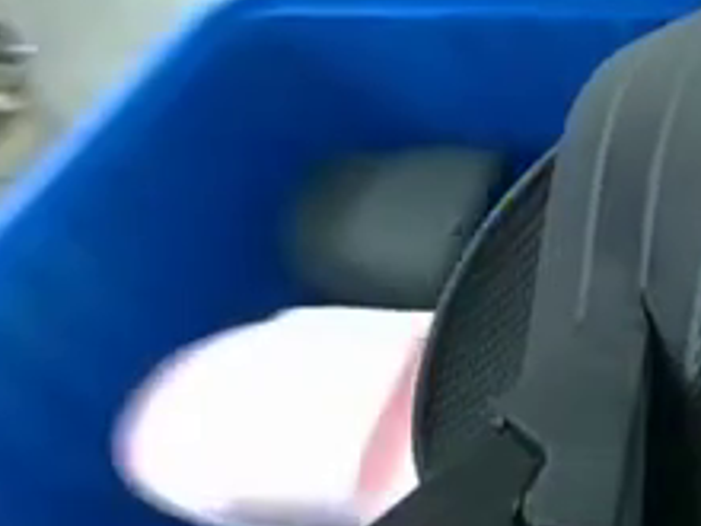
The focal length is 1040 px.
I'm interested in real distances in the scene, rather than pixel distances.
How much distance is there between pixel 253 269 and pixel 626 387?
48.6 centimetres

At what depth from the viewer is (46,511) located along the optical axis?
50.4 centimetres

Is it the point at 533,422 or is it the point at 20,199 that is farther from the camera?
the point at 20,199

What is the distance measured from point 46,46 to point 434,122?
2.61 m

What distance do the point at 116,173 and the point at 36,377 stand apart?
9.5 centimetres

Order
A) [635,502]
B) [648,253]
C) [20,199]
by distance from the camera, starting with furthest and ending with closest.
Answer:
[20,199], [648,253], [635,502]

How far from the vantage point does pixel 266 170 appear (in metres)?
0.56

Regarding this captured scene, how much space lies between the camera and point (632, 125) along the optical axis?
11.1 cm

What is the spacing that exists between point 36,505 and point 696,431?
45.5 cm

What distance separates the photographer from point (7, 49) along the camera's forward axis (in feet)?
9.52

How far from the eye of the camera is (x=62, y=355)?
499 millimetres

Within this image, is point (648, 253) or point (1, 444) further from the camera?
point (1, 444)

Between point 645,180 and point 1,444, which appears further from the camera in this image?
point 1,444

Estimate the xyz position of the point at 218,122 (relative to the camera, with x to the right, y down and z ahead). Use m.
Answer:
(-0.063, -0.071, 0.535)

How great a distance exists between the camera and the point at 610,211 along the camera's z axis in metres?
0.11

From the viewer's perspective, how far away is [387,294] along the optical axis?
49.4 centimetres

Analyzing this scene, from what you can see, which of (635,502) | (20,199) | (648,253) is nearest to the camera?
(635,502)

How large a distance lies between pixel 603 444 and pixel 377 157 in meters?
0.48

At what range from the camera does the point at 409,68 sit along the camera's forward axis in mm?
497

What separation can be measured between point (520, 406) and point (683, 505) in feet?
0.07

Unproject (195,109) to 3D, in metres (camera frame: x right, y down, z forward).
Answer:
(-0.073, -0.076, 0.527)

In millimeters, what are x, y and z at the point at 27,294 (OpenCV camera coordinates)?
(-134, 12, 485)

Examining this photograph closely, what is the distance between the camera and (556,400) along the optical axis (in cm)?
7.8
